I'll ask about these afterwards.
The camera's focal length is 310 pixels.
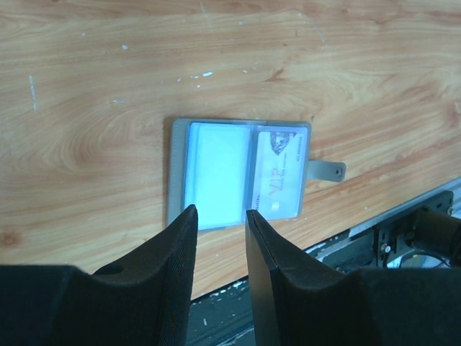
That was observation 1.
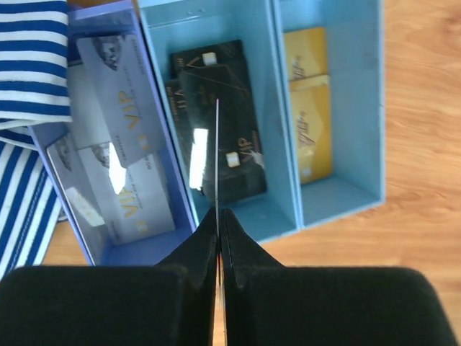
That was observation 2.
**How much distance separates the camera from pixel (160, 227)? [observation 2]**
about 26.3 centimetres

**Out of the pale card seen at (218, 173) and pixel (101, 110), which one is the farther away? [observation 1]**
the pale card seen at (218, 173)

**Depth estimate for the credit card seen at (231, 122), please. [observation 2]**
about 24.6 centimetres

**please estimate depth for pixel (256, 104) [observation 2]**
about 24.8 centimetres

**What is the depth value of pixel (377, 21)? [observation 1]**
about 36.1 centimetres

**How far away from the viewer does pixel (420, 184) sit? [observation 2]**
about 34.5 centimetres

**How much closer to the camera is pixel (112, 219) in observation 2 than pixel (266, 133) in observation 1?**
4.5 centimetres

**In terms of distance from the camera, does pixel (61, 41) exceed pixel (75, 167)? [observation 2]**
no

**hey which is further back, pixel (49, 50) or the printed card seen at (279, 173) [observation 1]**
the printed card seen at (279, 173)

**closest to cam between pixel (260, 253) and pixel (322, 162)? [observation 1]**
pixel (260, 253)

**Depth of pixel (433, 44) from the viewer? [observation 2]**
about 30.1 centimetres

